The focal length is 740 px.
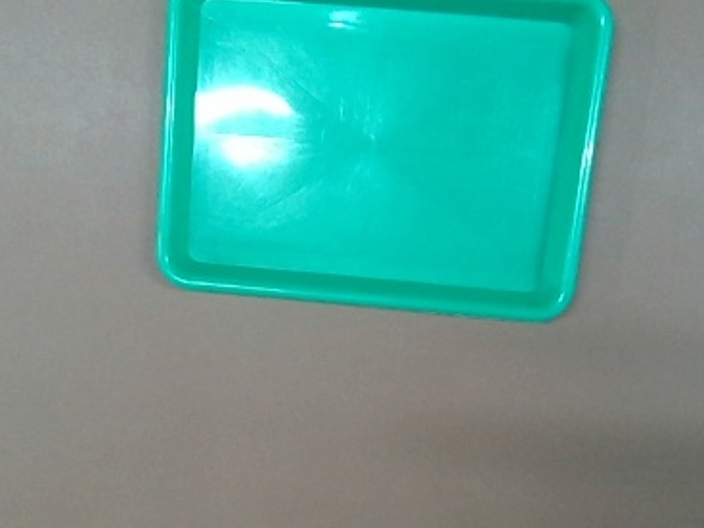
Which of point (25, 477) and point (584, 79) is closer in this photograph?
point (584, 79)

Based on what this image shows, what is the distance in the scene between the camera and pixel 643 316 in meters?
0.625

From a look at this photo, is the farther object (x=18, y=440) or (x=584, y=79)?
(x=18, y=440)

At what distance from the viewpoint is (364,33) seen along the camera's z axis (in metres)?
0.606

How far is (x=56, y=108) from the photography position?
24.11 inches

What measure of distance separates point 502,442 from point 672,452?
146 mm

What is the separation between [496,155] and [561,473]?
27.7 centimetres

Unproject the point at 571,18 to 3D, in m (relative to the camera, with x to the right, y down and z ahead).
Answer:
(0.166, -0.186, 0.596)

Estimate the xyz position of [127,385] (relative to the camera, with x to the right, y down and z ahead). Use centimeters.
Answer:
(-19.7, 10.6, 63.2)

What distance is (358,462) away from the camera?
2.091 feet

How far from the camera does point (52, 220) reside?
0.620 metres

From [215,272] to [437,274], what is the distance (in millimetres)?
184

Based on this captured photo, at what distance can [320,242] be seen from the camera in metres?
0.621

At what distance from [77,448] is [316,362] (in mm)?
230

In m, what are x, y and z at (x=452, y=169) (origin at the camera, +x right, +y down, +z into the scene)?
(0.080, -0.075, 0.615)

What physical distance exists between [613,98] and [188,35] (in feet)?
1.108

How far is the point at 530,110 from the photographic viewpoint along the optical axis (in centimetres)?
61.0

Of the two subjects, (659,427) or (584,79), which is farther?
(659,427)

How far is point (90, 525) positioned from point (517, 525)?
38.5 cm

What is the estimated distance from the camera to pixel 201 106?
61.1 cm

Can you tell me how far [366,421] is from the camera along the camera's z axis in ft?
2.081
